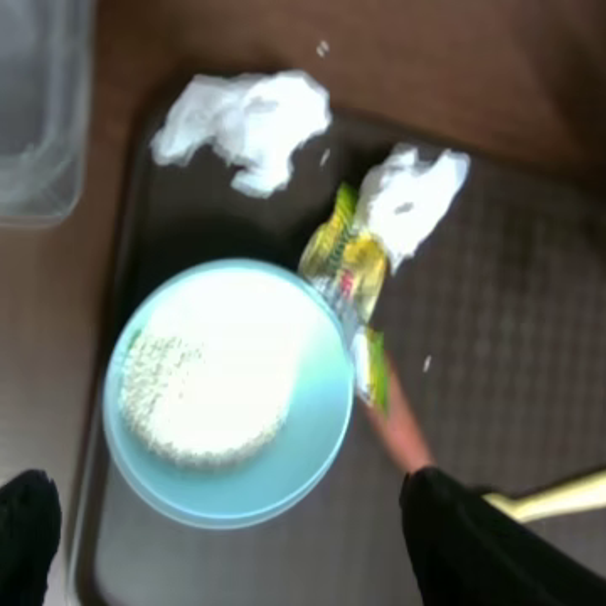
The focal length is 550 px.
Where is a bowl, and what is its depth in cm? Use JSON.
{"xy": [234, 293], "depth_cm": 27.7}
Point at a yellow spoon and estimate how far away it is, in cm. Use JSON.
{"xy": [598, 490], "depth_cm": 37.4}
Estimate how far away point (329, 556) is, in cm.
31.8
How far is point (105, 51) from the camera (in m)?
0.28
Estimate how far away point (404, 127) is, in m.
0.33
